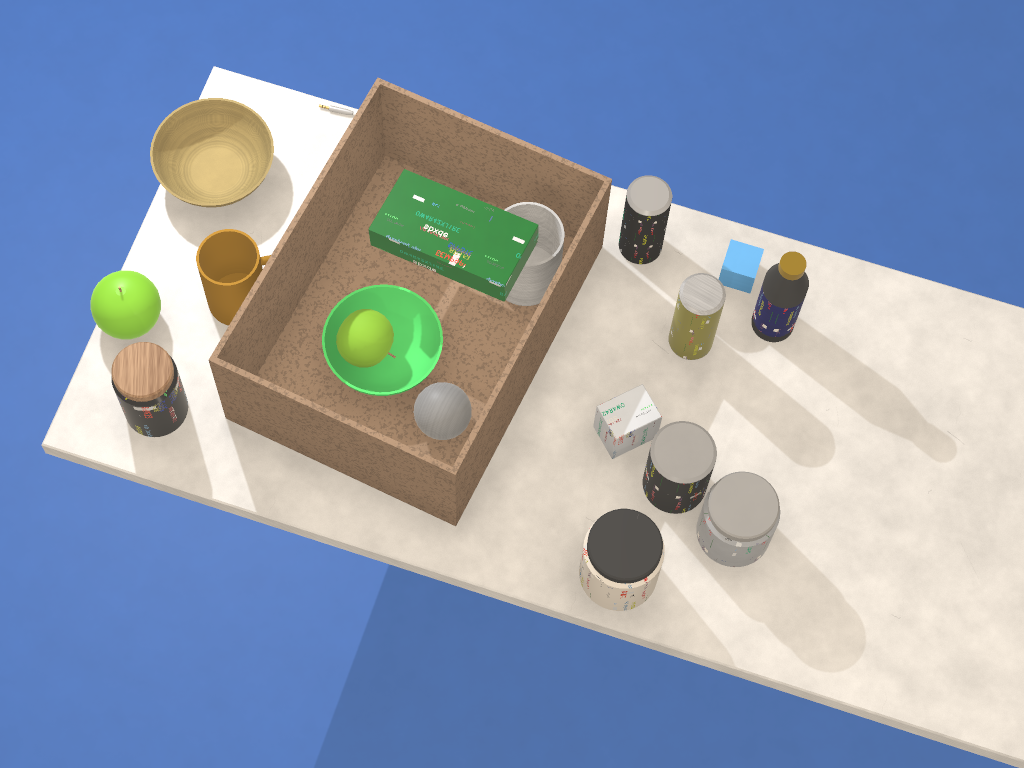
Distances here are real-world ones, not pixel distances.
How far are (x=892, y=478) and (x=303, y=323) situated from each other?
2.350 ft

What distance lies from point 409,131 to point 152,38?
1.201 meters

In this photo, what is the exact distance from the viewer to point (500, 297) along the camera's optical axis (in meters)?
2.229

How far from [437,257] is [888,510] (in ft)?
1.954

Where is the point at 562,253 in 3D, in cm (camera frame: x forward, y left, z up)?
(230.2, -5.9, 15.3)

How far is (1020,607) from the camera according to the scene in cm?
222.8

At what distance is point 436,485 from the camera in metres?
2.154

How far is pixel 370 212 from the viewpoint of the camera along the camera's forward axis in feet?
7.880

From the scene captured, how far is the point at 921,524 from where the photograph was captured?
2264 mm

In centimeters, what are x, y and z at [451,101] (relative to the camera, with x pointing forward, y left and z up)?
(336.5, 10.4, 48.3)

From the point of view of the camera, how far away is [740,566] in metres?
2.231

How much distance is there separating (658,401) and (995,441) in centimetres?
39.7

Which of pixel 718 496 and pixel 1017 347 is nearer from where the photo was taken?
pixel 718 496

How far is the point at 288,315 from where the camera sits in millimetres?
2333

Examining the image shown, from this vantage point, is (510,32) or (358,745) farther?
(510,32)

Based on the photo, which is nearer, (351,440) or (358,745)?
(351,440)

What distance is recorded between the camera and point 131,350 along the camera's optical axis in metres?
2.196
